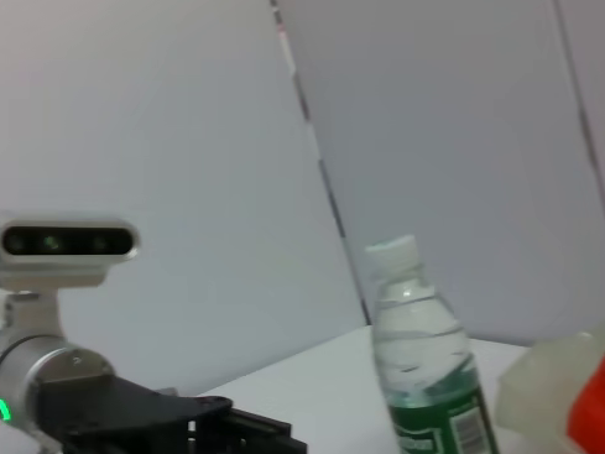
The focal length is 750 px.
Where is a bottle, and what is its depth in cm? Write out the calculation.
Pixel: (436, 413)
Edge pixels: (384, 396), (477, 371)
Size in the image = √((477 − 384)² + (396 − 371)²) = 96 px
True size ≈ 5.7 cm
Distance = focal length × true size / size in the image = 750 × 5.7 / 96 = 44.5 cm
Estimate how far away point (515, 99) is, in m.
0.650
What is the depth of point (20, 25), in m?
0.812
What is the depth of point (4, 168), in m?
0.819
